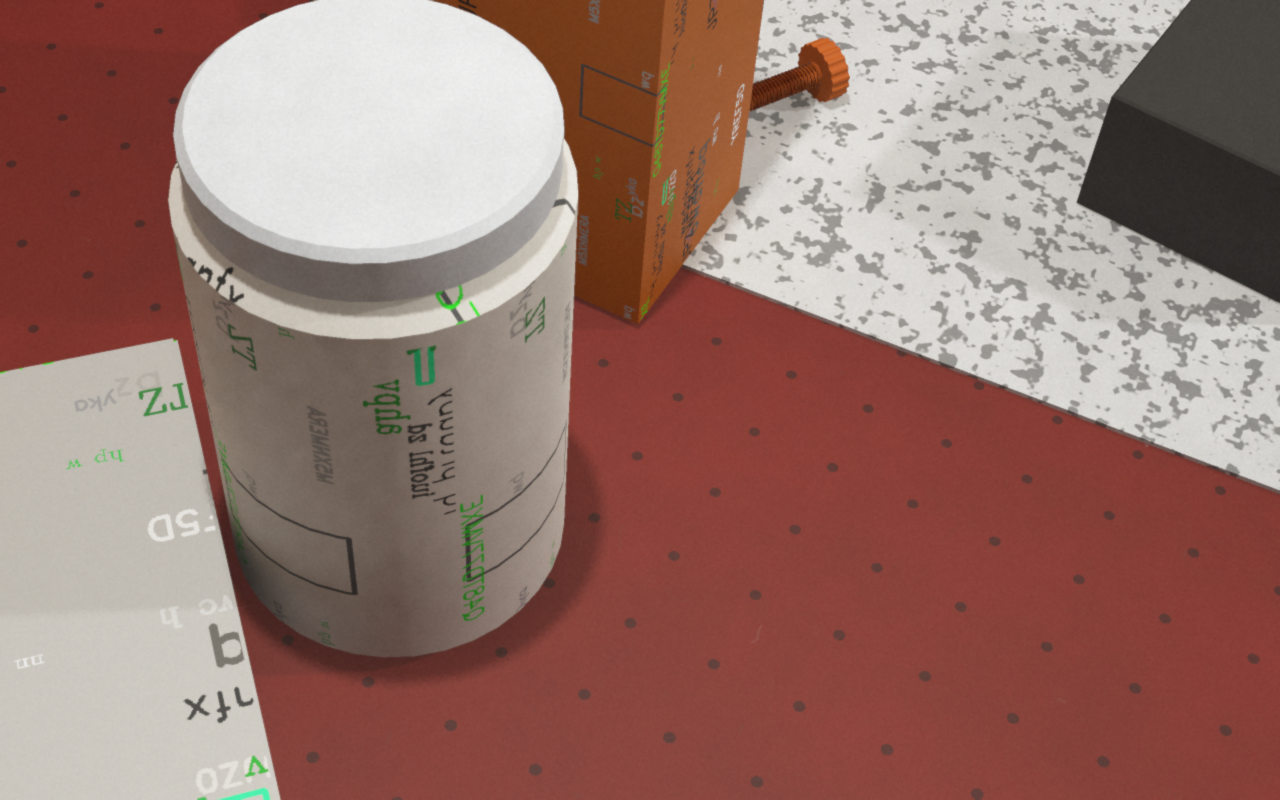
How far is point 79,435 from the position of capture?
0.47 meters

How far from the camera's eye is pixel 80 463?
462mm

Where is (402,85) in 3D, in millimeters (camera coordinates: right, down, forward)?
(-48, -64, 386)

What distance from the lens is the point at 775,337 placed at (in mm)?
542

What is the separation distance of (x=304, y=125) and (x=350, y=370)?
0.162 feet

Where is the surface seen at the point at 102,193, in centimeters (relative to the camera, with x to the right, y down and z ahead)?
(-15.9, -6.1, 56.3)

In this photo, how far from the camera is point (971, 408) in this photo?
0.53 meters

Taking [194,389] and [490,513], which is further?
[194,389]

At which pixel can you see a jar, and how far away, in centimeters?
(382, 315), 37.0 centimeters

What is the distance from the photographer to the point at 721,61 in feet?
1.66

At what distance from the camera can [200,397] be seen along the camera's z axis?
0.52 metres

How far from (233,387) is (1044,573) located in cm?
22.0

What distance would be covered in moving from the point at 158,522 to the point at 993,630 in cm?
20.9

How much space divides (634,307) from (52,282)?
0.17 m

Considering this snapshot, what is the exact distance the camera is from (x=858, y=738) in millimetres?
463

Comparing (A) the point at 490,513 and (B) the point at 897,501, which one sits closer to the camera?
(A) the point at 490,513

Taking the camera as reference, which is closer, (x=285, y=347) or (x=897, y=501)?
(x=285, y=347)

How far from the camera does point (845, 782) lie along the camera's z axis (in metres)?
0.46
